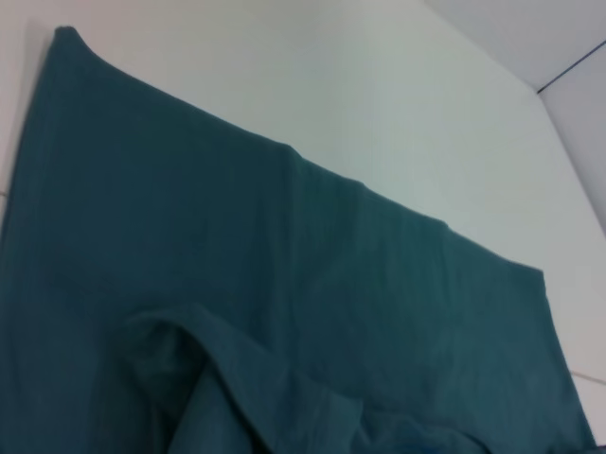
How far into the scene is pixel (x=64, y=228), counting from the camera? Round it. That's 0.29 meters.
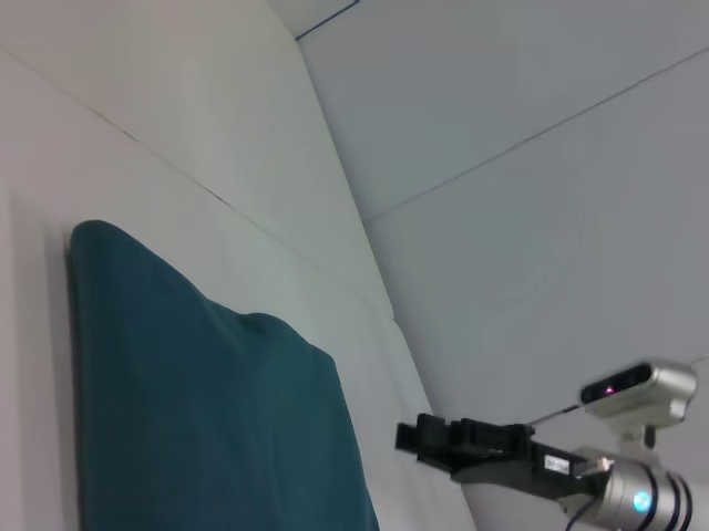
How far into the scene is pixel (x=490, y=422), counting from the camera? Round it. That's 0.92 meters.
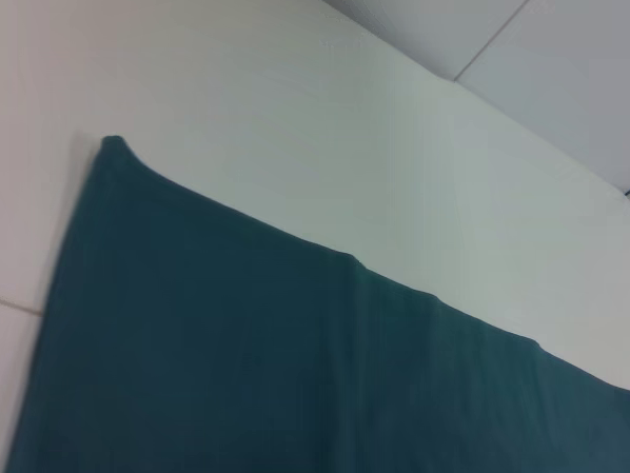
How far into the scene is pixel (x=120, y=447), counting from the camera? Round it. That's 0.27 meters.
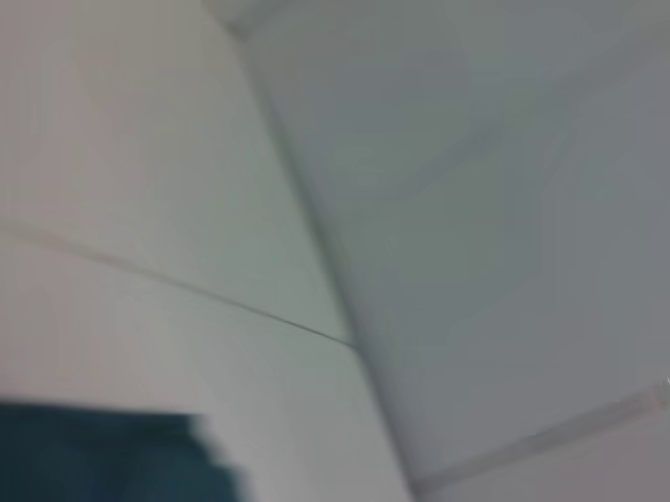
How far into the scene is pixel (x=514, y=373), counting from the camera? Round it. That's 0.82 meters.
